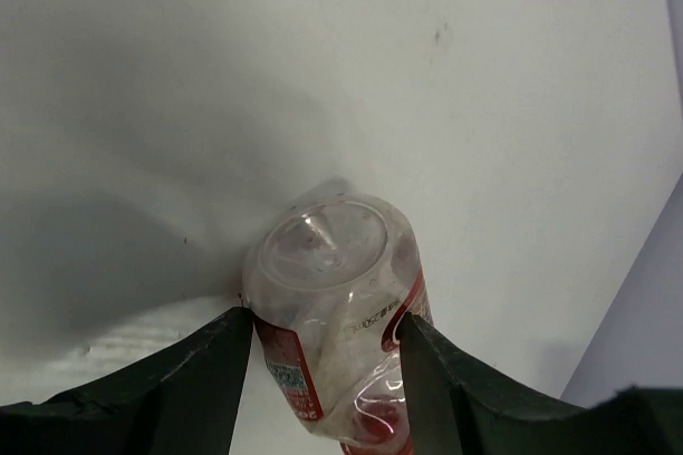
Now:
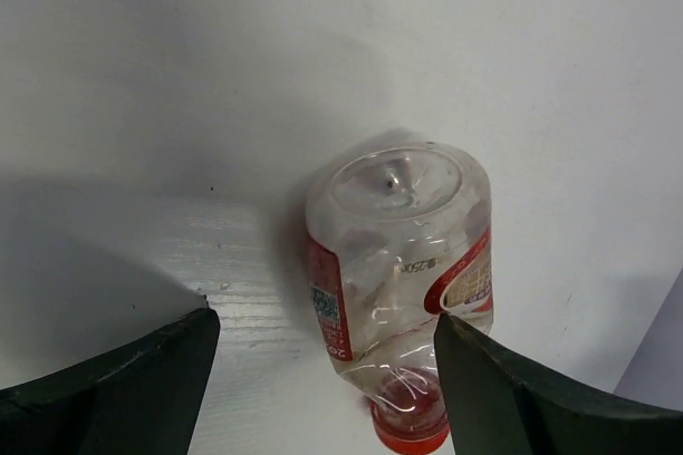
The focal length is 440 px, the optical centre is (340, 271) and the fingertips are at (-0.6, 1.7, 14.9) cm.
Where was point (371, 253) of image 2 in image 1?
[321, 317]
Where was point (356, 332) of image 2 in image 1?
[324, 391]
